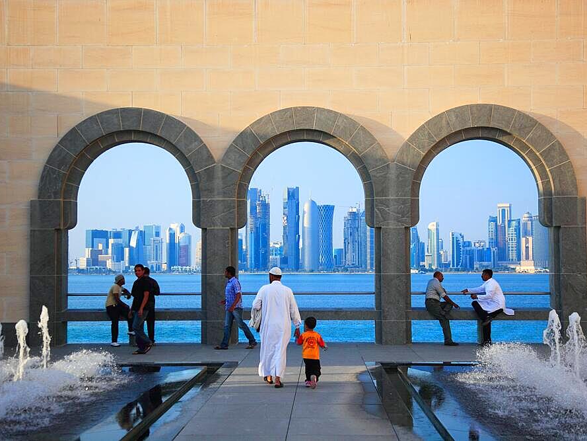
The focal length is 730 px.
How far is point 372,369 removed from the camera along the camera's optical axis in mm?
12695

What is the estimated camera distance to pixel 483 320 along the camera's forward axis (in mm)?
15740

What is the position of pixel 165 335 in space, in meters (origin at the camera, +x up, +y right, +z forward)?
(-8.95, -9.98, 57.07)

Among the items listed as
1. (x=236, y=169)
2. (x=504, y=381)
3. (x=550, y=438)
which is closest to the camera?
(x=550, y=438)

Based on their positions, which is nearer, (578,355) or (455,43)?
(578,355)

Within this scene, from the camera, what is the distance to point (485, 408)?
9.32 meters

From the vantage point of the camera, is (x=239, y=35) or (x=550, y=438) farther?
(x=239, y=35)

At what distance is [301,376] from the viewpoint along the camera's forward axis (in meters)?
12.2

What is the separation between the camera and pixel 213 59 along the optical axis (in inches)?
640

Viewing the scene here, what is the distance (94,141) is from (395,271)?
7.22 metres

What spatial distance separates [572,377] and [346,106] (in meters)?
7.72

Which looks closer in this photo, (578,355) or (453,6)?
(578,355)

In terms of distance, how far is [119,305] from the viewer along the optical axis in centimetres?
1577

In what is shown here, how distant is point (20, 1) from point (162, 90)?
3781 millimetres

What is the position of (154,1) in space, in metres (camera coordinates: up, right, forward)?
(4.87, -3.09, 16.33)

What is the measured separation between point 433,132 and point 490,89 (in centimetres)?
162

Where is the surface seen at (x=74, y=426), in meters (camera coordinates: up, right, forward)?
(-2.38, -2.52, 8.45)

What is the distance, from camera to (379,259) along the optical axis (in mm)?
16202

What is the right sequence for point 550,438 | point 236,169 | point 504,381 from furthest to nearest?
point 236,169 → point 504,381 → point 550,438

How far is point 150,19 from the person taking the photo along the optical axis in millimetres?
16330

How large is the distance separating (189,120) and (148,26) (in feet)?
7.57

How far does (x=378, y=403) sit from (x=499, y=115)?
331 inches

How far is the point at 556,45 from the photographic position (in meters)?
16.1
